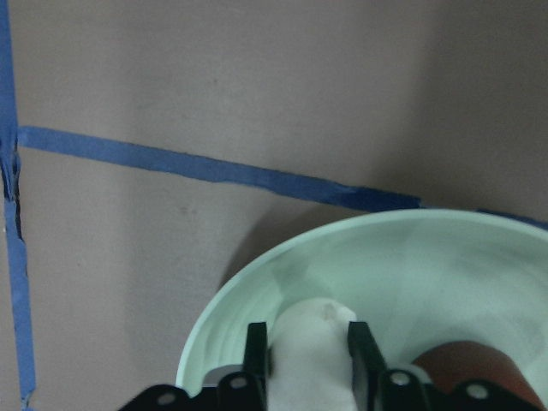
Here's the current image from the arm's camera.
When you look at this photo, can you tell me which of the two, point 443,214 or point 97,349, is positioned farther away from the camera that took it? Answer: point 97,349
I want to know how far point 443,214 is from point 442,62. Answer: 5.4 centimeters
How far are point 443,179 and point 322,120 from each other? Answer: 5.2 centimeters
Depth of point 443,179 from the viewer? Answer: 15.5 centimeters
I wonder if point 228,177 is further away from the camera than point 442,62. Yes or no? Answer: yes
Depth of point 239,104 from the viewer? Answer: 15.5 centimeters
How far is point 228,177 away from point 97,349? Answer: 12.0 centimeters
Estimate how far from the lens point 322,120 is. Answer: 15.3 centimeters
